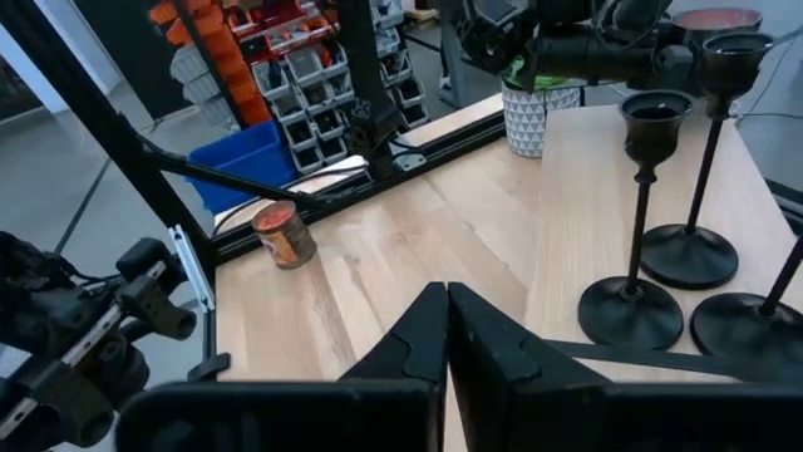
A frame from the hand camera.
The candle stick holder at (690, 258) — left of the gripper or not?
no
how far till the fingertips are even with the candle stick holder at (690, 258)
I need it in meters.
0.19 meters from the fingertips.
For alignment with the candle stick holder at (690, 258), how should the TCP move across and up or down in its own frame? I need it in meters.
Shift 0.21 meters to the right and 0.07 meters down.
